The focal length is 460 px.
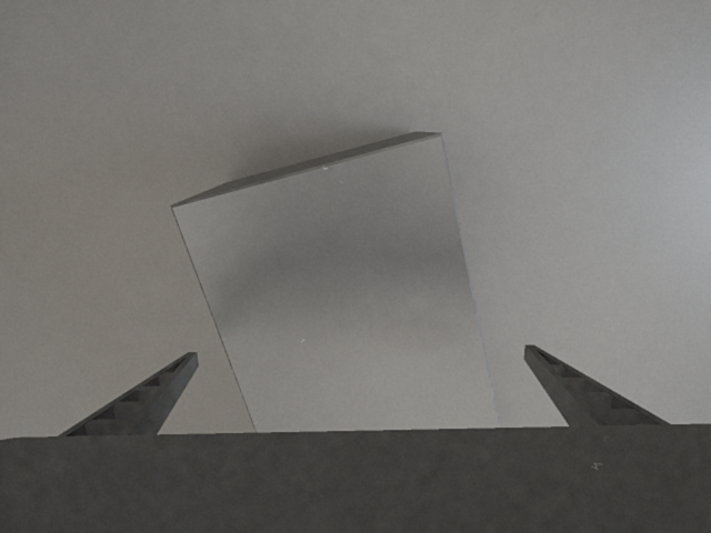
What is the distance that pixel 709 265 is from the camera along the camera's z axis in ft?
0.691

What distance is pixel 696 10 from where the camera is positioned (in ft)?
0.592

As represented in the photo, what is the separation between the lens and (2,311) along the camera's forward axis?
0.720 feet

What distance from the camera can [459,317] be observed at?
0.149 metres

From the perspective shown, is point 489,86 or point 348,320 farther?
point 489,86

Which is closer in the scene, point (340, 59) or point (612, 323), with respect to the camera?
point (340, 59)

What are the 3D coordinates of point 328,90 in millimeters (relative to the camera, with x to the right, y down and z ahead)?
(-11, -73, 190)

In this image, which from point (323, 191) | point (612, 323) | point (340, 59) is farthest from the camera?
point (612, 323)

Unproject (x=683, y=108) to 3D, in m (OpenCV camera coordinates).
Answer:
(0.136, -0.066, 0.191)

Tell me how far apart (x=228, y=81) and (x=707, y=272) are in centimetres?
22.9

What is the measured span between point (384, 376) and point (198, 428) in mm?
131

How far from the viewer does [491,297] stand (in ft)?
0.707

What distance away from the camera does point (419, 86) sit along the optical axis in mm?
189

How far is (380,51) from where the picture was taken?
0.609ft

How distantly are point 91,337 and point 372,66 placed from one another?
0.595ft

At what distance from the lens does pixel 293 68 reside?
0.188 m

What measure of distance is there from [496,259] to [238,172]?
0.399 ft
